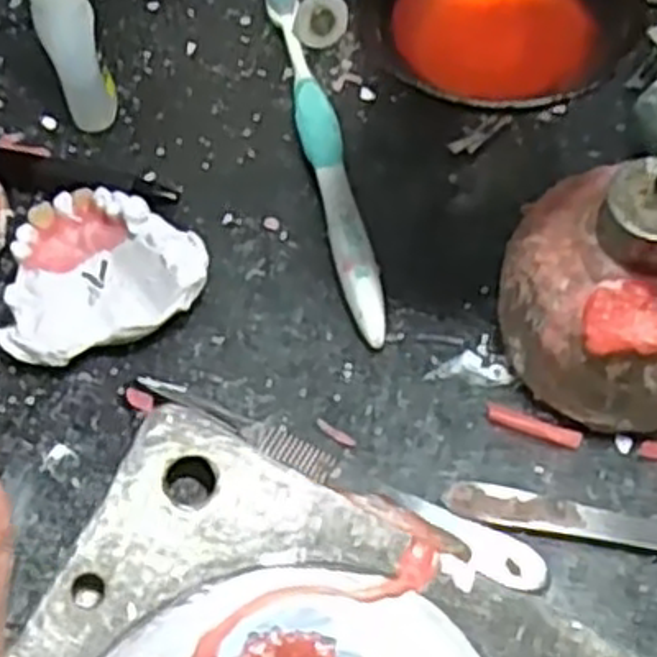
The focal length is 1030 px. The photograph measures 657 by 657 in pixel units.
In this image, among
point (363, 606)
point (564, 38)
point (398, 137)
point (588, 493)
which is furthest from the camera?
point (398, 137)

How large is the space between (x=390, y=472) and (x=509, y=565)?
4.6cm

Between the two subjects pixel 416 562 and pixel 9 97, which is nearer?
pixel 416 562

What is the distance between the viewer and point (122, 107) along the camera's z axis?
0.40 m

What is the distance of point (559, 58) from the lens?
26.9 centimetres

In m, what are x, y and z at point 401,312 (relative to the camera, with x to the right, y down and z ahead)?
(0.024, -0.005, 0.340)

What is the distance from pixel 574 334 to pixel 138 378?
138mm

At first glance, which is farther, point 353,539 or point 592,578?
point 592,578

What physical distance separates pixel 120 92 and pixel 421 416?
17.8 centimetres

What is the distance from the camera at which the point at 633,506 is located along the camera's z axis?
0.30m

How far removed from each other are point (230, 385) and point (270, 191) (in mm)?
81

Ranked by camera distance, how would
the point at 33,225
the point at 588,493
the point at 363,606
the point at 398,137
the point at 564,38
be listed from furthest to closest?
1. the point at 398,137
2. the point at 33,225
3. the point at 588,493
4. the point at 564,38
5. the point at 363,606

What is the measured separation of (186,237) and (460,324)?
0.09 metres

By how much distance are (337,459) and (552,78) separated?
0.13 meters

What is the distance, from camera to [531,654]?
0.21 meters

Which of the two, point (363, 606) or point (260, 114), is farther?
point (260, 114)

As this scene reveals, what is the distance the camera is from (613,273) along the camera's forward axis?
281 millimetres

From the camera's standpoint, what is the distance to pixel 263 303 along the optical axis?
347 millimetres

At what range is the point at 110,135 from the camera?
39.2cm

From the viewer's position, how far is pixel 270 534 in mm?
210

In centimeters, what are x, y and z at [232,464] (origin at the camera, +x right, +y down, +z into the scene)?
(-2.0, 2.9, 21.6)

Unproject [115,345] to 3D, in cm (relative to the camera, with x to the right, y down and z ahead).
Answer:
(-6.9, 0.6, 33.4)

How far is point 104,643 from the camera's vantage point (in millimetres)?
197
